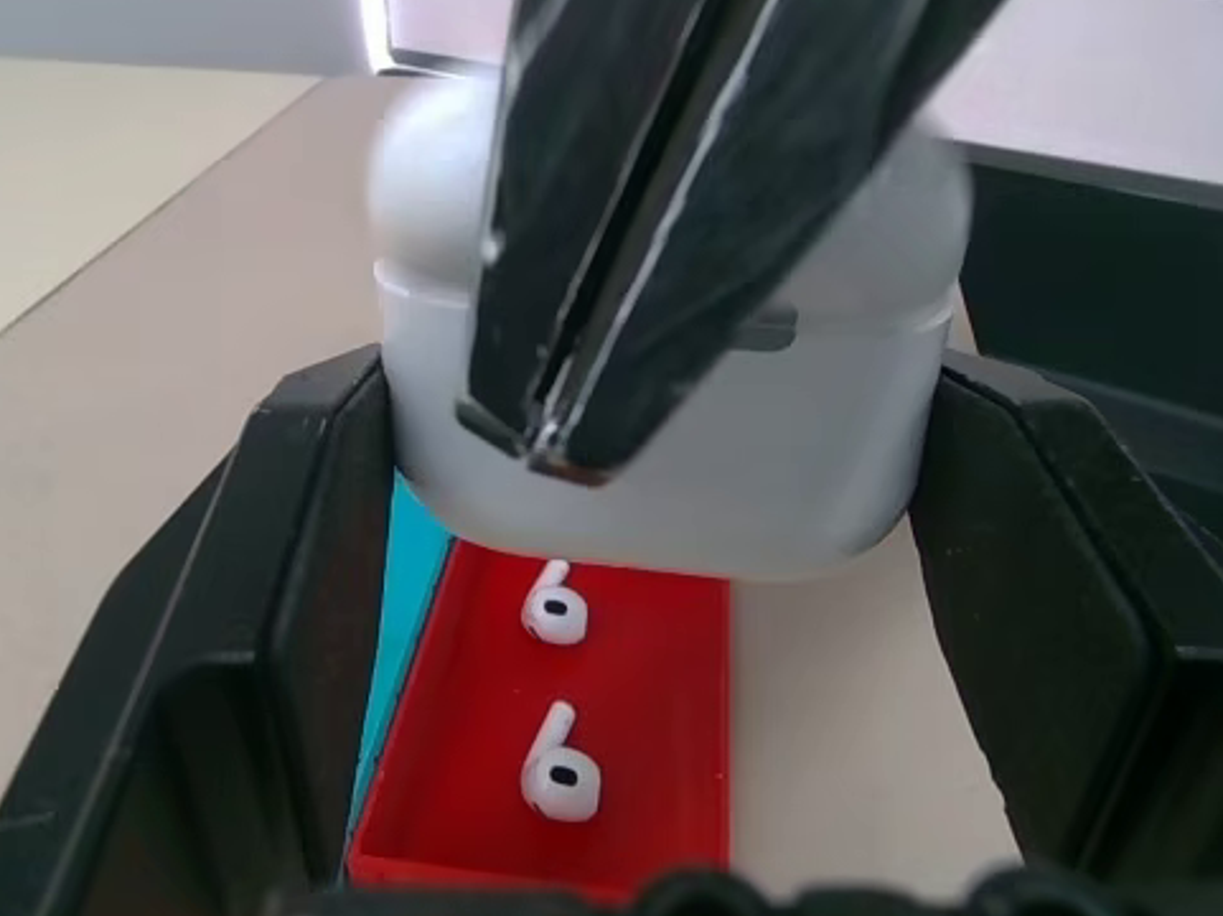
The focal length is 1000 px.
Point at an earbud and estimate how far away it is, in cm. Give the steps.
Location: (560, 779)
Edge pixels: (560, 700), (560, 820)
Apparent size = 820 - 700 = 120 px
Physical size: about 2.7 cm
Depth = focal length * physical size / apparent size = 1000 * 2.7 / 120 = 22.5 cm
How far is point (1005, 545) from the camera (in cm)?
7.7
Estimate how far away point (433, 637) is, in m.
0.234
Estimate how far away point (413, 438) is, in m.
0.093
